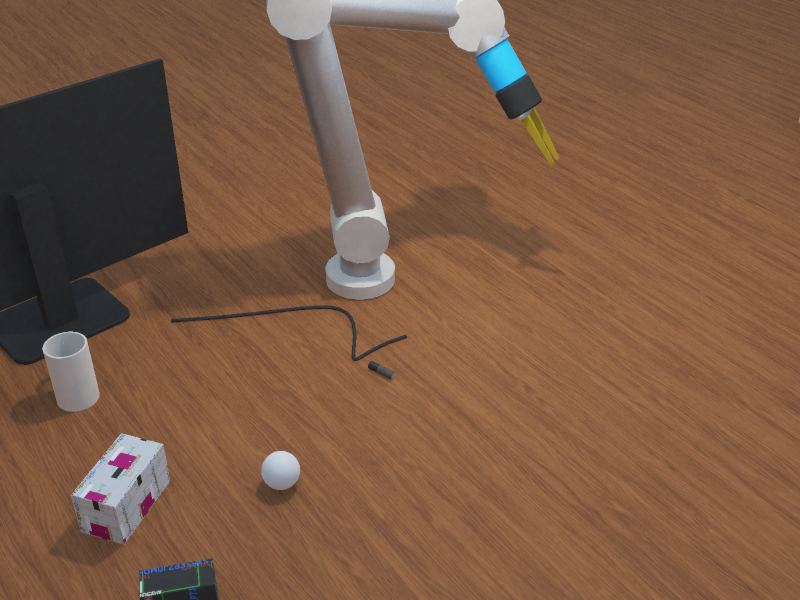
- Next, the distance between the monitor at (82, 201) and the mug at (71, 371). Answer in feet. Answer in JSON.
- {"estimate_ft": 1.1}
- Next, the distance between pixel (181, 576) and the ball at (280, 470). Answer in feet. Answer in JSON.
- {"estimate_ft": 1.0}
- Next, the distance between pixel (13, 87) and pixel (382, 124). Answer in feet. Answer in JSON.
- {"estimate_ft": 3.3}
